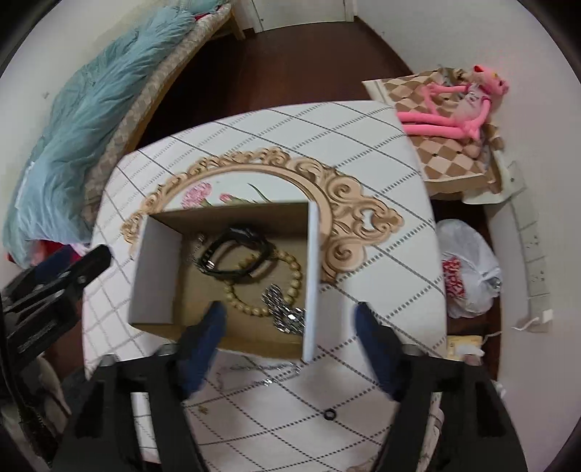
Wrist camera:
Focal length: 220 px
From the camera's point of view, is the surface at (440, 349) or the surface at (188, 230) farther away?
the surface at (188, 230)
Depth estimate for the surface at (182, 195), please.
approximately 29.0 centimeters
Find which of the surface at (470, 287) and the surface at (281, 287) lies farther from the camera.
the surface at (470, 287)
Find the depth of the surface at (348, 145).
approximately 25.9 centimeters
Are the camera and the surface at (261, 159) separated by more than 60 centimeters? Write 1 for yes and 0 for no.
0
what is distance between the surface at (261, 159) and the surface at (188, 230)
approximately 13.0 centimeters
